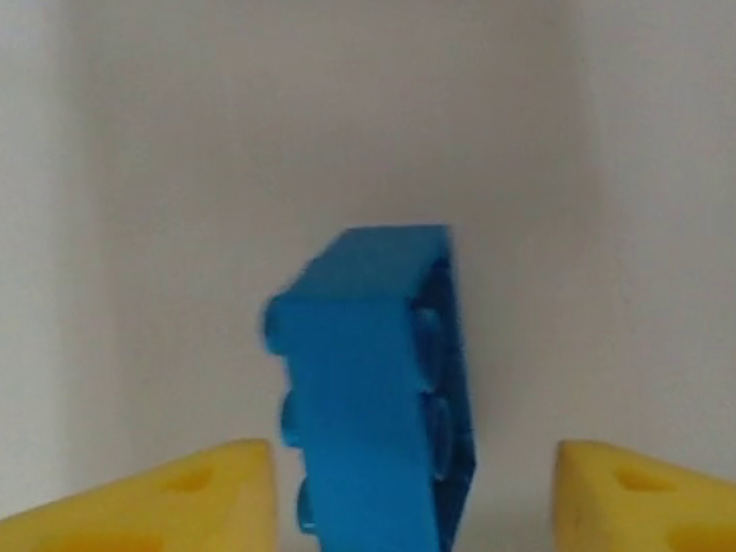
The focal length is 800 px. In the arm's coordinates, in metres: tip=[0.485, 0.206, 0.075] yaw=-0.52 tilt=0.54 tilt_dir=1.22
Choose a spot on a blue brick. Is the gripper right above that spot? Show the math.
Blue brick: pixel (369, 395)
Where the gripper would land: (428, 440)
Error right in the picture ≈ -0.008 m
Error up in the picture ≈ 0.007 m
Picture right, in the arm's axes = (cos(yaw), sin(yaw)) = (cos(-0.52), sin(-0.52)) = (0.868, -0.497)
Picture up, in the arm's axes = (-sin(yaw), cos(yaw)) = (0.497, 0.868)
Move = error right * picture right + error up * picture up = -0.008 * (0.868, -0.497) + 0.007 * (0.497, 0.868) = (-0.003, 0.010) m
New position = tip + move = (0.485, 0.206) + (-0.003, 0.010) = (0.482, 0.216) m
Length of the move = sqrt((-0.003)^2 + 0.010^2) = 0.010 m
Lined up (within 0.02 m)? 0.010 < 0.02, so yes
